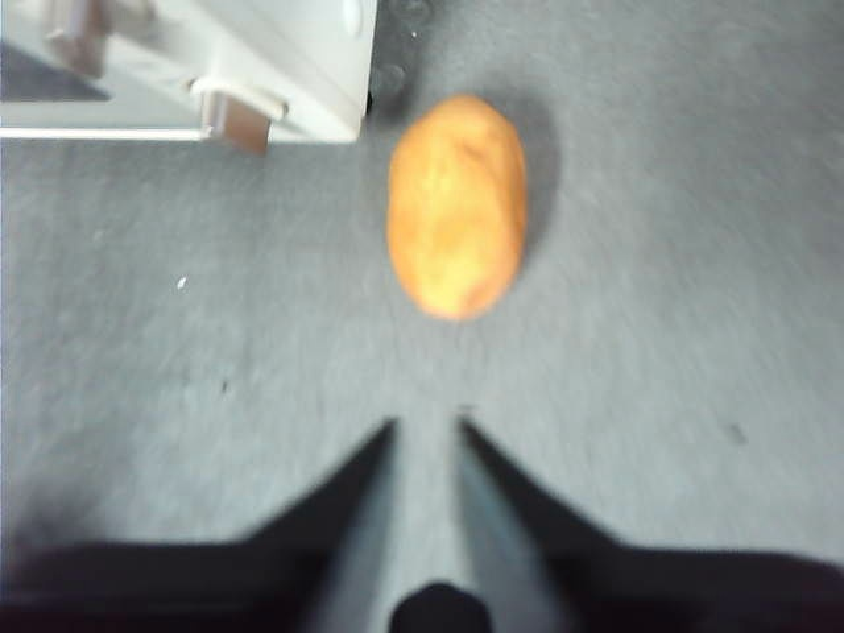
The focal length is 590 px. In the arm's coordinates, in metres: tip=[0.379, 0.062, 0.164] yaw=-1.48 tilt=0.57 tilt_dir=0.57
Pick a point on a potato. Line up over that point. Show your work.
Potato: pixel (458, 206)
Where the gripper would land: (520, 410)
Gap right in the picture ≈ -0.017 m
Gap up in the picture ≈ 0.081 m
Picture right, in the arm's axes = (cos(yaw), sin(yaw)) = (cos(-1.48), sin(-1.48)) = (0.091, -0.996)
Picture up, in the arm's axes = (-sin(yaw), cos(yaw)) = (0.996, 0.091)
Move = gap right · picture right + gap up · picture up = -0.017 · (0.091, -0.996) + 0.081 · (0.996, 0.091) = (0.079, 0.024) m
Target = tip + move = (0.379, 0.062) + (0.079, 0.024) = (0.458, 0.086) m
Distance to move = √(0.079² + 0.024²) = 0.083 m
Already lined up (within 0.02 m)? 0.083 ≥ 0.02, so no
